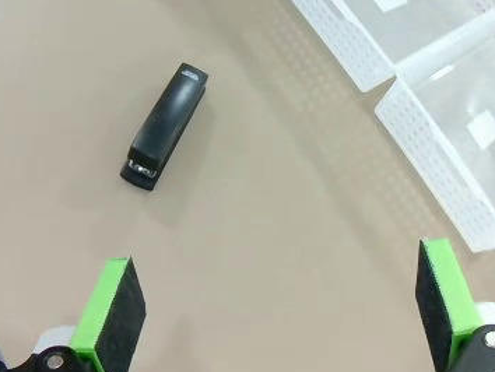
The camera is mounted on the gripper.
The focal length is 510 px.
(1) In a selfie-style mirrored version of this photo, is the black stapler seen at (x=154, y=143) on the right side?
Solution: yes
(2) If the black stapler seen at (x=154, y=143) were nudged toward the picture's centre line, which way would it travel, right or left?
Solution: right
